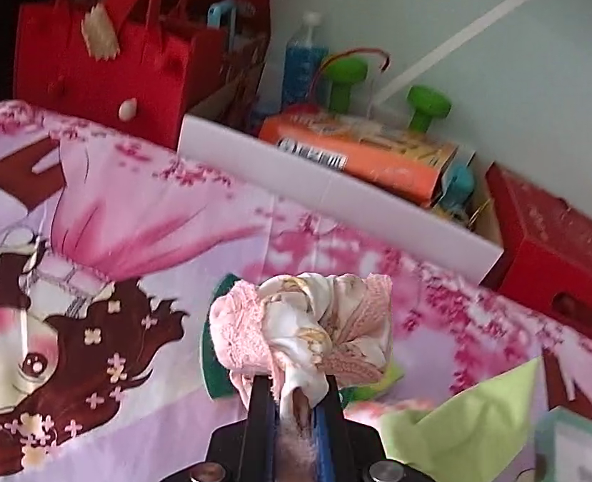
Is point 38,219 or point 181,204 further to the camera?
point 181,204

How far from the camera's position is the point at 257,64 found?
0.714 metres

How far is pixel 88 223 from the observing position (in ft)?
1.171

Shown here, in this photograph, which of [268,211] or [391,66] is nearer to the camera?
[268,211]

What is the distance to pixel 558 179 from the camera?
72.5cm

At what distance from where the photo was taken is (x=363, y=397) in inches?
11.52

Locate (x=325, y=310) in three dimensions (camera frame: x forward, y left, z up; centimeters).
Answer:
(13.6, -0.9, -2.2)

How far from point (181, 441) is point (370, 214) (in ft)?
1.102

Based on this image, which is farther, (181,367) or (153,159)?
(153,159)

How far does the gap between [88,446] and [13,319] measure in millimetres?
110

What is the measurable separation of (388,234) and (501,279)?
18.8 centimetres

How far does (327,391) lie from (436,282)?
0.379m

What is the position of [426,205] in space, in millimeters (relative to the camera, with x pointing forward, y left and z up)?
(498, -152, 43)

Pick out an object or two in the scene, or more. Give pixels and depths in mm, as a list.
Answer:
- red felt bag (105, 71): 496 mm
- pink frilly scrunchie (305, 322): 125 mm
- white foam board (333, 193): 497 mm
- red box (562, 257): 533 mm

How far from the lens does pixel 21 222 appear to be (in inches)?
12.68

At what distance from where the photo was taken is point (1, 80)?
0.522m

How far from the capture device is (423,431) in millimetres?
212

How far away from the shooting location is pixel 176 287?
337 millimetres
